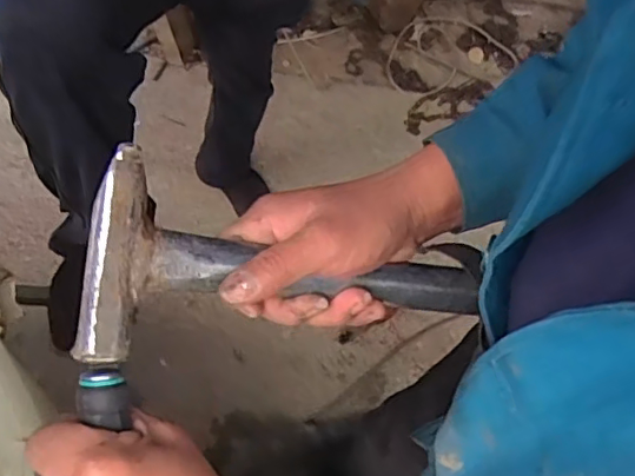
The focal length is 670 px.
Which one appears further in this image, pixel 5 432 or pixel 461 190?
pixel 5 432

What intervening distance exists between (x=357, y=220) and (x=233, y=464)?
101.3 cm

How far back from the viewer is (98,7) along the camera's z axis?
2.220 feet

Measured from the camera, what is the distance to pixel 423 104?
70.92 inches

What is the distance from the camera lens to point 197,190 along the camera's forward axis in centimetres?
168.1

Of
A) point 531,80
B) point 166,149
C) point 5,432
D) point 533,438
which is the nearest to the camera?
point 533,438

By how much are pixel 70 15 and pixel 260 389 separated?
99.1 cm

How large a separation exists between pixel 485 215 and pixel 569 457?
0.222 m

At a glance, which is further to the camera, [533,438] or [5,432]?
[5,432]

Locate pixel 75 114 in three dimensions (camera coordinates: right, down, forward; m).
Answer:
(-0.253, -0.129, 0.699)

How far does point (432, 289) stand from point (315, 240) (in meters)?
0.107

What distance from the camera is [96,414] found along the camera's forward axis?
36.2cm

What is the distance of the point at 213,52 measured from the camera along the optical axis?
1.032 metres

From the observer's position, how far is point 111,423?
36.4cm

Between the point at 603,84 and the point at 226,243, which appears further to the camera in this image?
the point at 226,243

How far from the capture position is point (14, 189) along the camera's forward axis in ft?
5.617

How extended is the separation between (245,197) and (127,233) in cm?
128.3

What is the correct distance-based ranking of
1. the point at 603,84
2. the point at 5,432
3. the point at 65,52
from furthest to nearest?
1. the point at 65,52
2. the point at 5,432
3. the point at 603,84

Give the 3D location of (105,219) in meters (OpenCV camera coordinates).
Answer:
(-0.118, -0.010, 0.370)

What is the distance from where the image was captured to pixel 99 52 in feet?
2.286

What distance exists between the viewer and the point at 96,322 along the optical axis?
1.211 feet

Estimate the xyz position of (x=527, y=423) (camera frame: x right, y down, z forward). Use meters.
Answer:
(0.091, 0.080, 0.288)

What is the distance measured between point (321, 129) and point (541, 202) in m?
1.467
